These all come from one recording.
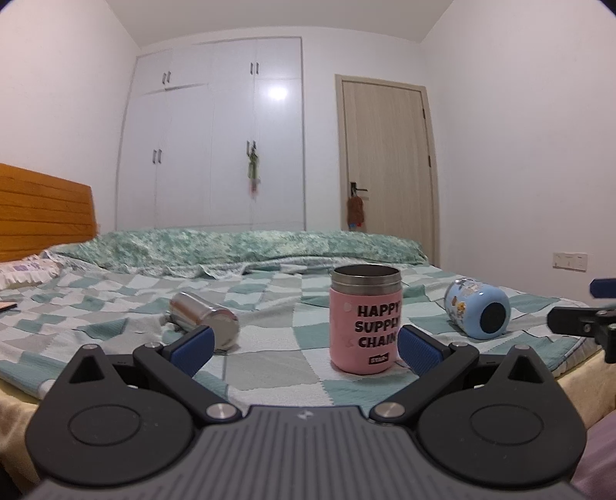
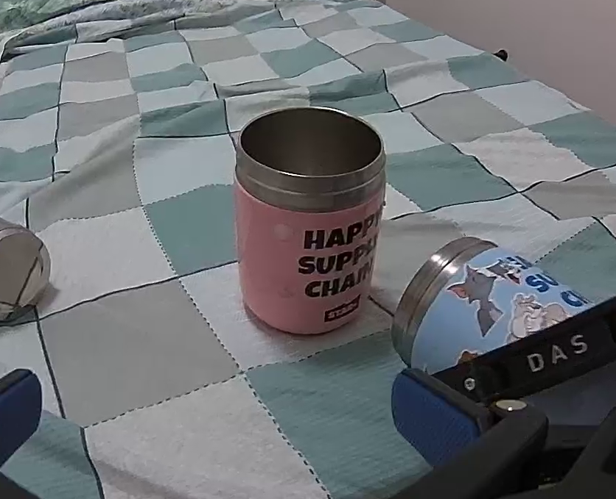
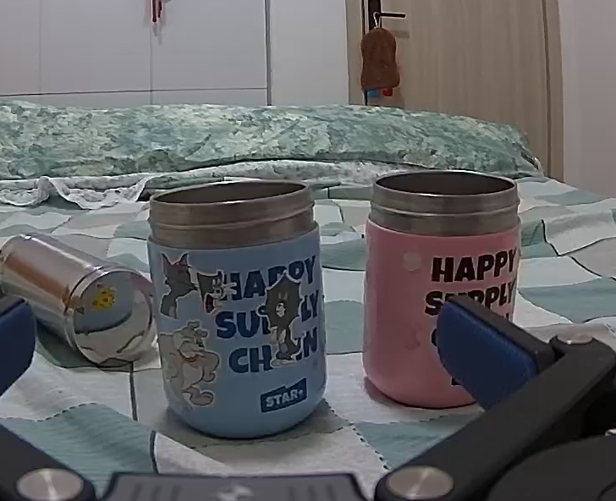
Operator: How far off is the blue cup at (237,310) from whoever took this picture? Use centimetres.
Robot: Approximately 26.9 centimeters.
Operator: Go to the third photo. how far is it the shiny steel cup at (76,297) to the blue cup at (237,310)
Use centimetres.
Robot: roughly 14.1 centimeters
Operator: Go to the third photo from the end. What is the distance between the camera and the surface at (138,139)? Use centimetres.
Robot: Maybe 216.0 centimeters.
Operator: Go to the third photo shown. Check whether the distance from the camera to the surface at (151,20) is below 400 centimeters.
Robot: yes
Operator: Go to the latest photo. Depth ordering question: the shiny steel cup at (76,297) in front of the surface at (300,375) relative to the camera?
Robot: no
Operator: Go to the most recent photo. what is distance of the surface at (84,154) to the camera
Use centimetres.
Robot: Its depth is about 111.8 centimeters.
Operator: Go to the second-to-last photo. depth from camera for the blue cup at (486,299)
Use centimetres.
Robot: 23.1 centimeters, roughly.
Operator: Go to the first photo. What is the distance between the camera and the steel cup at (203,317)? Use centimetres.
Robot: The camera is 36.0 centimeters from the steel cup at (203,317).
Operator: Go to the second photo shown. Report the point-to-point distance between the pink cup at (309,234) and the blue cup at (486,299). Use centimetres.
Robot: I'd say 9.2 centimeters.
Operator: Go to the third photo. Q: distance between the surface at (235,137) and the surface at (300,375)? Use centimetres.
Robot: I'd say 90.0 centimeters.
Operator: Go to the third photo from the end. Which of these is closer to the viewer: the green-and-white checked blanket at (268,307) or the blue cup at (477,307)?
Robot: It's the blue cup.
